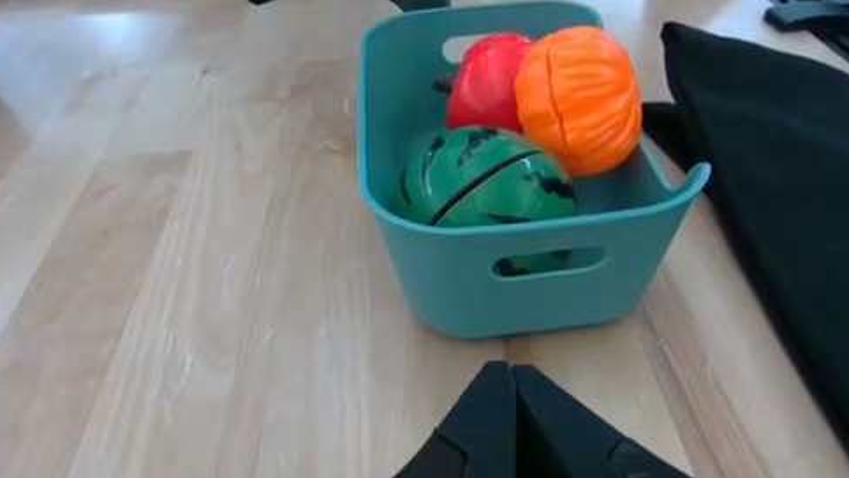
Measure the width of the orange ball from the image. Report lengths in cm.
4.1 centimetres
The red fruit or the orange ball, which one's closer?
The orange ball
